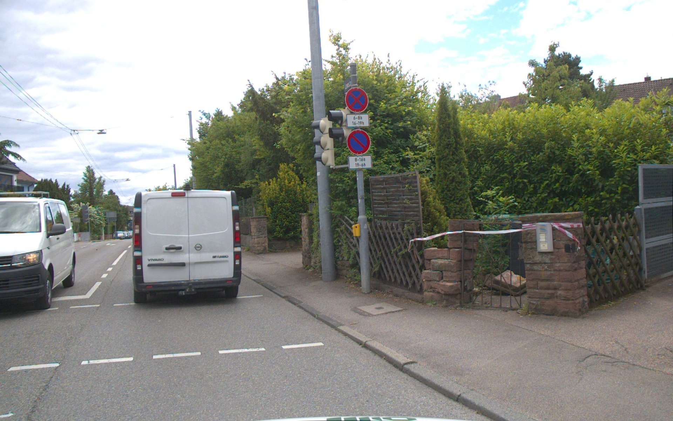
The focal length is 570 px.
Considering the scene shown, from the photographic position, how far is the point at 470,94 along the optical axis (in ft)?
73.8

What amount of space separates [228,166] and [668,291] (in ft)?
70.9

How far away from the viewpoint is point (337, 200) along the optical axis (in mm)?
12397

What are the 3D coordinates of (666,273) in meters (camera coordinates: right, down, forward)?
(5.05, 0.99, 8.81)

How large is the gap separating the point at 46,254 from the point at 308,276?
17.0ft

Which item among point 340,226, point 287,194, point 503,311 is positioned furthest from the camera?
point 287,194

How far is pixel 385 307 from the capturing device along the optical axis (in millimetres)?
8422

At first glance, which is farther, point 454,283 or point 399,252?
point 399,252

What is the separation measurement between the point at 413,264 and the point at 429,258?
0.44 metres

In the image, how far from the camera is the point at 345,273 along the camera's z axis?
443 inches

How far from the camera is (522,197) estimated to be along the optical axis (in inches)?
437

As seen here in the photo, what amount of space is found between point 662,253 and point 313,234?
24.8 feet

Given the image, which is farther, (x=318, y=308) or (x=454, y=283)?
(x=318, y=308)

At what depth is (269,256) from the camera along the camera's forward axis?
18.8 meters

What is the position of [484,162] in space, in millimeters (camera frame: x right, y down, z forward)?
(2900, -863, 11530)

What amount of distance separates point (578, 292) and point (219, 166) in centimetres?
2258

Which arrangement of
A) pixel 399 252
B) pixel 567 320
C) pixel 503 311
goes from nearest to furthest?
1. pixel 567 320
2. pixel 503 311
3. pixel 399 252

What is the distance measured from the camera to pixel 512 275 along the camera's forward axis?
8.99 meters

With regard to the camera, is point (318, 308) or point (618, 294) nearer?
point (618, 294)

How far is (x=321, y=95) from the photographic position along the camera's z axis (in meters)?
11.4

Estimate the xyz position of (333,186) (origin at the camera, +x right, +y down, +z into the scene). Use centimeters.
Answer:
(-19, -42, 1226)

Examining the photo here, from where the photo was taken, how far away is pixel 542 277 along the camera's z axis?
7078 millimetres

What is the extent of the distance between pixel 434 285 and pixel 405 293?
0.81 metres
